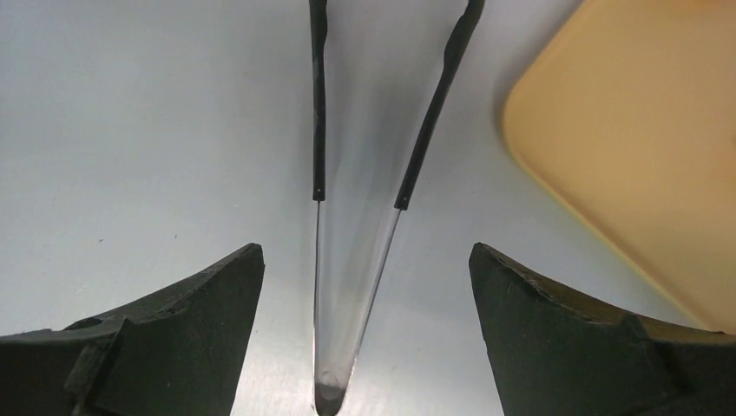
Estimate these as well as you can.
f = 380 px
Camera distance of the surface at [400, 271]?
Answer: about 8.3 inches
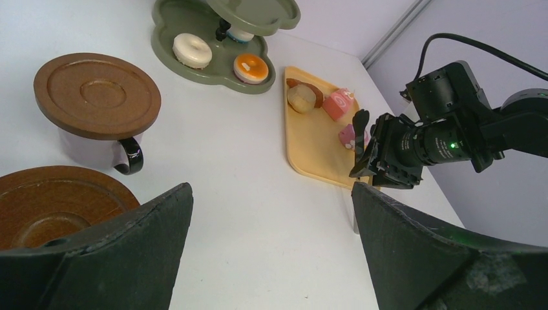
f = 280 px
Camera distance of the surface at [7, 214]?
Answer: about 6.7 inches
